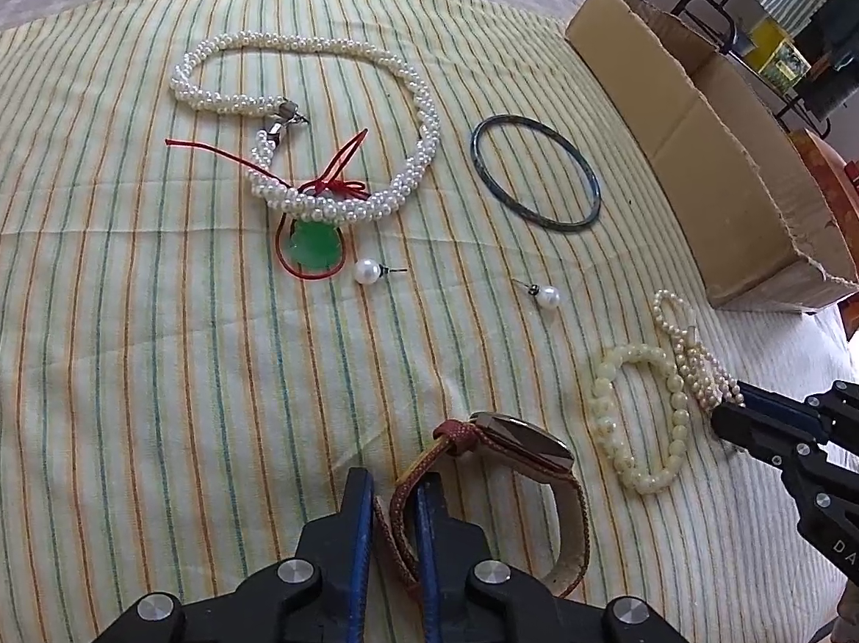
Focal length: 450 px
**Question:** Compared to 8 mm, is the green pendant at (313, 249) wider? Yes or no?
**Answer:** yes

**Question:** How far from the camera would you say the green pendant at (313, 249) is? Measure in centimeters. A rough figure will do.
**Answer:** The green pendant at (313, 249) sits about 14 cm away.

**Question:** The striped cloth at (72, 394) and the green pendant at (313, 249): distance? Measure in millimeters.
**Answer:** It comes to 88 mm.

